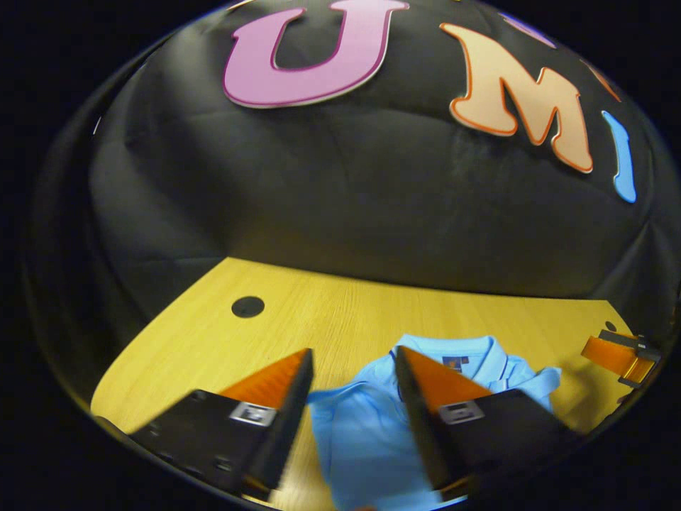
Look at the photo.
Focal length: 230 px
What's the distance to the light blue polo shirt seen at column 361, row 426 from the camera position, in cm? Depth: 15.7 cm.
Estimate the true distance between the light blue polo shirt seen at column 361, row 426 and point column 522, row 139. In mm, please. They're about 457 mm apart.
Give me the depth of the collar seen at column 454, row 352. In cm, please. I'd estimate 23.7 cm.
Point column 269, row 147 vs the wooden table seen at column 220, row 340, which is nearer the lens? The nearer one is the wooden table seen at column 220, row 340.
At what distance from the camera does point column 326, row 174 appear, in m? 0.308 m from the camera.
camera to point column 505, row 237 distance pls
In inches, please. Point column 505, row 237 sits about 11.5 in away.
